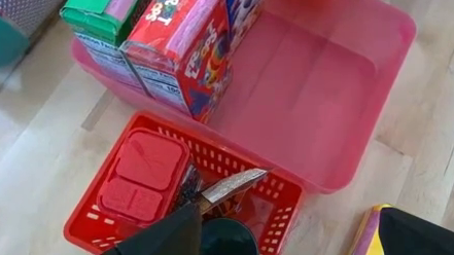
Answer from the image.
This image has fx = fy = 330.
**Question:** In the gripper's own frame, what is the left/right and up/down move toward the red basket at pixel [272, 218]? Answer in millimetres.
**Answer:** Left: 1 mm; down: 96 mm.

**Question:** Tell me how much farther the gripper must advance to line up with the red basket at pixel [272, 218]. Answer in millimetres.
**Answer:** About 169 mm.

